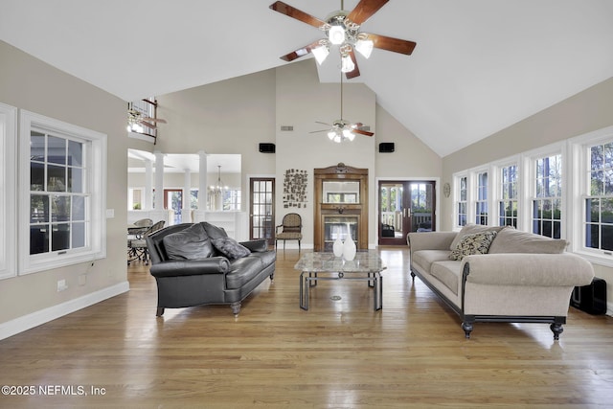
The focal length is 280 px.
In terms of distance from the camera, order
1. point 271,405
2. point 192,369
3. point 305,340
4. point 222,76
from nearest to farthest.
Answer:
1. point 271,405
2. point 192,369
3. point 305,340
4. point 222,76

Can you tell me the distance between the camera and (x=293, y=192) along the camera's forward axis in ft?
23.7

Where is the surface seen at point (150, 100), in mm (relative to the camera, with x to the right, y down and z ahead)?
(-4255, -2854, 7613)

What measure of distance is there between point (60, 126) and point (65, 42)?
83 cm

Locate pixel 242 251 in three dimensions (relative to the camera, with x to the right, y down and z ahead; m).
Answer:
(-0.86, 0.63, 3.74)

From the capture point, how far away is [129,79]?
3.44 meters

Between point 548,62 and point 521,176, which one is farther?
point 521,176

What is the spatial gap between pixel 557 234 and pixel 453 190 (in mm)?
3180

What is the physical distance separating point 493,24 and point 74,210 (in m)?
5.35

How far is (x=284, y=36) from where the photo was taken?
4.08m

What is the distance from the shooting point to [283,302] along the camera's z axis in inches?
131

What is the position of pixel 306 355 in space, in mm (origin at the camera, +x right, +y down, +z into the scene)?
(4, 1164, 2143)

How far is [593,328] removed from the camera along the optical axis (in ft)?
8.63

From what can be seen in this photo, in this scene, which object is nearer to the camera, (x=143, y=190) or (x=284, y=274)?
(x=284, y=274)

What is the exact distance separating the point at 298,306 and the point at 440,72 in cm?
425

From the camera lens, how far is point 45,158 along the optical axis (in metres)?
2.92

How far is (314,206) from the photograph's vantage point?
7.20 meters

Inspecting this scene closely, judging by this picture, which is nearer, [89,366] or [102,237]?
[89,366]

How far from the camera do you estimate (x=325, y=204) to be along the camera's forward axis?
716 centimetres

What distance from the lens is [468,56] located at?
152 inches

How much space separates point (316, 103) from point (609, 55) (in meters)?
5.41

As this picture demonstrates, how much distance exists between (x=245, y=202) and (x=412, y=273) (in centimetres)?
501

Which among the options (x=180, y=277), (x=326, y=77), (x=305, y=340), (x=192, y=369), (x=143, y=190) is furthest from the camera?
(x=143, y=190)
